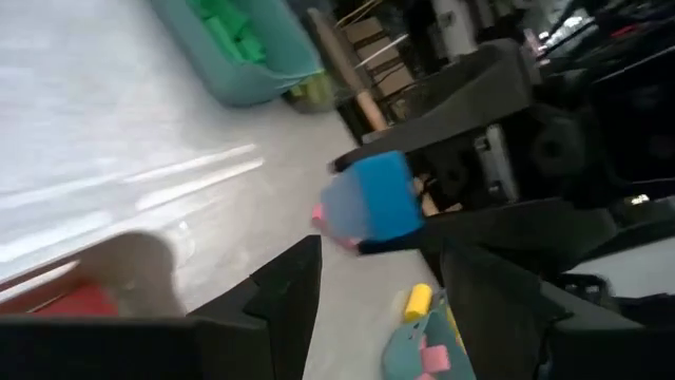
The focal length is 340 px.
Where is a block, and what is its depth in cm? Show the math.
Pixel: (371, 201)
Edges: (355, 160), (380, 242)
Size in pixels = √((380 - 355)² + (242 - 160)²) = 86 px
Physical size ≈ 3.0 cm
Depth = focal length · physical size / size in pixels = 340 · 3.0 / 86 = 11.9 cm
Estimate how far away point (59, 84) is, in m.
0.284
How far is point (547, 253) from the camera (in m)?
0.136
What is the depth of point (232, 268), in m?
0.333
